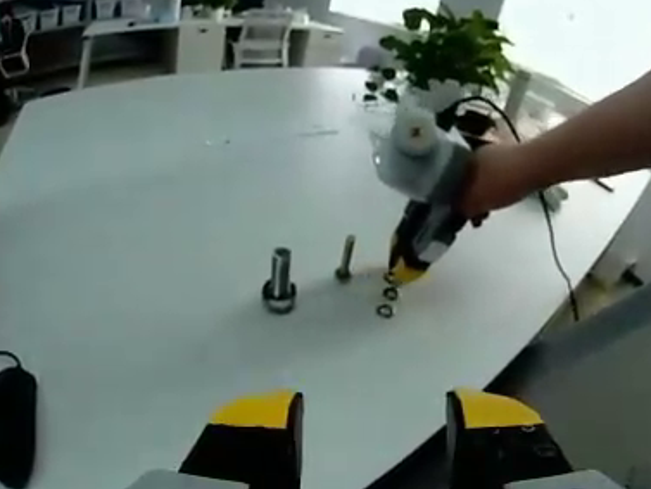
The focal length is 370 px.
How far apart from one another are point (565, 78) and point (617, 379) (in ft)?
8.779

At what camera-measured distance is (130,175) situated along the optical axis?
1.736 ft

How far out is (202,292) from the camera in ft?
1.240

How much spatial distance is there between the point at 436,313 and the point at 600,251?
45.1 centimetres

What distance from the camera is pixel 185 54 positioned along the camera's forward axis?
8.483ft

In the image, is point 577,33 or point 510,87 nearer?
point 510,87

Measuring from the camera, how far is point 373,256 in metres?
0.466

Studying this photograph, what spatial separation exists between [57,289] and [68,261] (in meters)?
0.045

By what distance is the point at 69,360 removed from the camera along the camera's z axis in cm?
27.7

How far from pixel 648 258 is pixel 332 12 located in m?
4.182

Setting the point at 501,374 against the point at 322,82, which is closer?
the point at 501,374

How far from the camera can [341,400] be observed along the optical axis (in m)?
0.305

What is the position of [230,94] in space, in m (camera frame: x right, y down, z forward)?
(-0.260, -0.393, 0.892)

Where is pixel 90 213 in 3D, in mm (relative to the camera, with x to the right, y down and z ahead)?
(-337, -40, 443)

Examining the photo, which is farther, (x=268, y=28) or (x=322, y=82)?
(x=268, y=28)

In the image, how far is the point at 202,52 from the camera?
8.689ft

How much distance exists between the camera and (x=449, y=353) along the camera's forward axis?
35.9 centimetres

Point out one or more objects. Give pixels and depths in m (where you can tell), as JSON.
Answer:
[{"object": "large stud", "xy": [280, 280], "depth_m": 0.356}, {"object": "black mouse", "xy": [7, 422]}, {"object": "potted plant", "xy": [451, 54], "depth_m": 0.928}]
